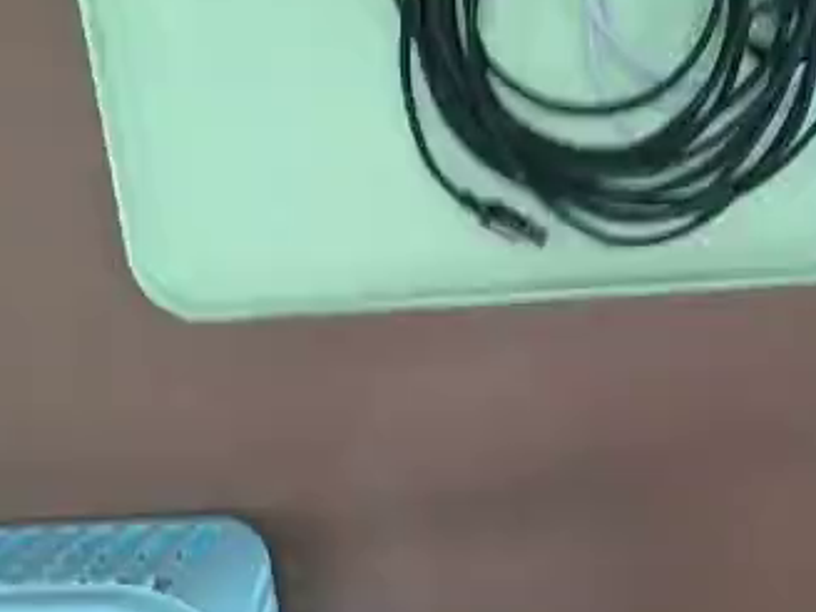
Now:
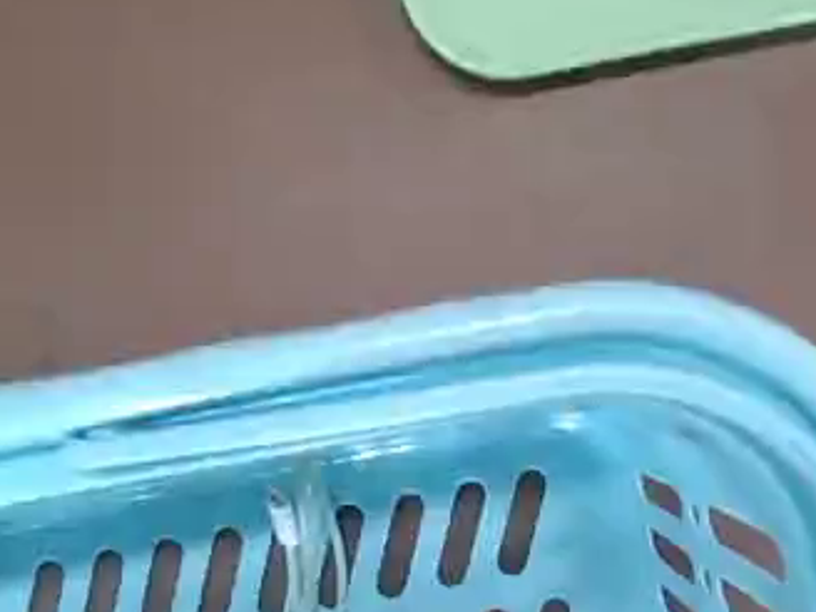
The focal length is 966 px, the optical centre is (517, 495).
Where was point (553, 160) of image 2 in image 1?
[228, 363]
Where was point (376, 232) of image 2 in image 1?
[114, 393]
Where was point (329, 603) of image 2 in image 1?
out of view
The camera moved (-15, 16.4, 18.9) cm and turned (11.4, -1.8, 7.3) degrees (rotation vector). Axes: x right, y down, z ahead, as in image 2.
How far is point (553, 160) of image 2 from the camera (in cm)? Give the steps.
Same point in image 1: (228, 363)
Lens distortion: small
With the camera's turn undone = (228, 363) rotated by (-11.4, 1.8, -7.3) degrees = (260, 591)
Shift in y = 591 - 160 = 431 px
Pixels from centre = 591 - 495 = 96 px
Depth = (focal length × move down - pixels from centre × move ahead) / shift = (966 × 16.4 - 96 × 18.9) / 431 = (15842.4 - 1814.4) / 431 = 14028 / 431 = 32.5 cm
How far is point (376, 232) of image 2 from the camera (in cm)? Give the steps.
Same point in image 1: (114, 393)
Lens distortion: small
With the camera's turn undone = (114, 393) rotated by (-11.4, 1.8, -7.3) degrees = (150, 635)
Shift in y = 635 - 232 = 403 px
Pixels from centre = 635 - 495 = 140 px
Depth = (focal length × move down - pixels from centre × move ahead) / shift = (966 × 16.4 - 140 × 18.9) / 403 = (15842.4 - 2646) / 403 = 13196.4 / 403 = 32.7 cm
